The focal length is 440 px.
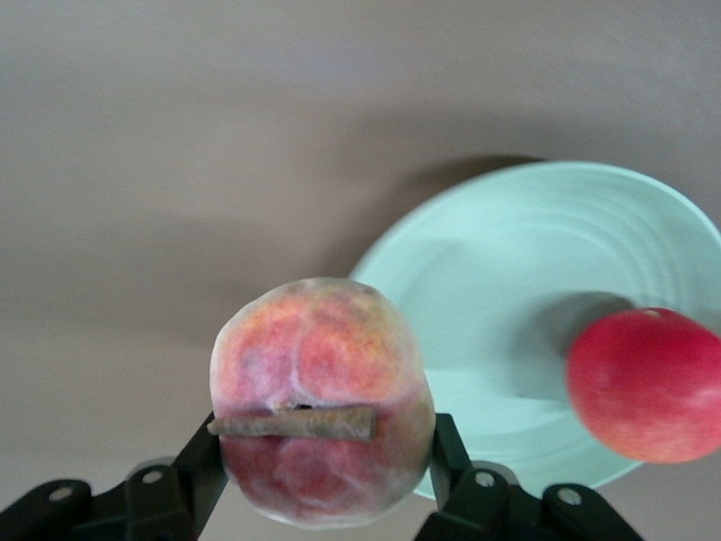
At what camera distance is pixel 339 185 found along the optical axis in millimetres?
222

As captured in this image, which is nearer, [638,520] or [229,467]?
[229,467]

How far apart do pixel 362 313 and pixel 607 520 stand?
7.4 centimetres

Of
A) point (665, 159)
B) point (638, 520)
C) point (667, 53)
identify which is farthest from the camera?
point (638, 520)

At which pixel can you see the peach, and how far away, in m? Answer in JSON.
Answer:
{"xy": [321, 399], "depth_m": 0.115}

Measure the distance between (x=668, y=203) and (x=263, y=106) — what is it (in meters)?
0.20

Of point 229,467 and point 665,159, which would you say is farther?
point 665,159

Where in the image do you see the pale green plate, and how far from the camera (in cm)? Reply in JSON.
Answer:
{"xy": [496, 272], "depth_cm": 24.0}

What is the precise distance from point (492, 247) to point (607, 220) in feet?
0.20

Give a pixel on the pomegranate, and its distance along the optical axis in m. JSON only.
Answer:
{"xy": [642, 384], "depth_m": 0.201}

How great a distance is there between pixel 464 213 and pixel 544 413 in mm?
152

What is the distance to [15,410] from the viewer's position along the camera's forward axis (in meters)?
0.27

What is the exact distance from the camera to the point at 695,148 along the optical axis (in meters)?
0.22

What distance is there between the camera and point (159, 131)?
208 mm

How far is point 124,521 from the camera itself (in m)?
0.10

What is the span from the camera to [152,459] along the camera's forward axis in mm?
292

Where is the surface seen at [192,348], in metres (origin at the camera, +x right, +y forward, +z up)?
(-0.102, 0.258, -0.045)

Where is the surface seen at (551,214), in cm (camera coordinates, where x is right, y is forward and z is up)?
(9.8, 22.6, 3.0)

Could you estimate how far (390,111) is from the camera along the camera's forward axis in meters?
0.21

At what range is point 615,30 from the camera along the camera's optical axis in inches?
7.80
